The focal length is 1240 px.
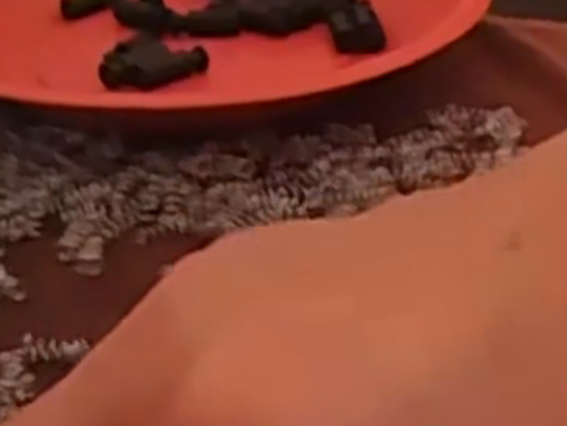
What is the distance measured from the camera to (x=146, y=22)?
1.492 feet

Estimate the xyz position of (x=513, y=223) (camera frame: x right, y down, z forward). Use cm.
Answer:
(3.1, 0.1, 16.5)

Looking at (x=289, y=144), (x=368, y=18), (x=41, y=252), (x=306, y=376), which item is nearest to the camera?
(x=306, y=376)

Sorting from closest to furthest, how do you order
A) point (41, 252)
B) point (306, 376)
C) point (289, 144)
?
1. point (306, 376)
2. point (41, 252)
3. point (289, 144)

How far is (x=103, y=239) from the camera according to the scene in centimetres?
32.8

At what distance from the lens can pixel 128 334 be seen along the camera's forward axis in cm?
16.6

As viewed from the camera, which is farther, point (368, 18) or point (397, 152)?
point (368, 18)

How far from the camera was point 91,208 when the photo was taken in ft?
1.104

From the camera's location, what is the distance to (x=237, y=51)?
44.0 centimetres

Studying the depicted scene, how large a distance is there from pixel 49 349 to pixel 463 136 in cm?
14.1

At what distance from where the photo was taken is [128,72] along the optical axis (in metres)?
0.404

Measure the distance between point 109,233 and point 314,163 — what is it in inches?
2.41

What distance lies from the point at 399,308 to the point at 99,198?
0.196 meters

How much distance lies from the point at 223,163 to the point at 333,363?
0.205 m

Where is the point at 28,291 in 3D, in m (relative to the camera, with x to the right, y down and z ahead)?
(-0.065, 0.020, 0.316)

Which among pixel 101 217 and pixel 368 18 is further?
pixel 368 18

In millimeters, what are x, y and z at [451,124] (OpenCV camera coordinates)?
(50, -26, 366)

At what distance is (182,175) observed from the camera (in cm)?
34.4

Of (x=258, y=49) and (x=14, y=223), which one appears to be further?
(x=258, y=49)

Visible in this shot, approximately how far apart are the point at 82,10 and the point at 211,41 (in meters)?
0.066

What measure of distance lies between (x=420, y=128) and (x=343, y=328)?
0.717 ft

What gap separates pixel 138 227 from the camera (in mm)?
331

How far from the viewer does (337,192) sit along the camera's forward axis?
33.8 cm
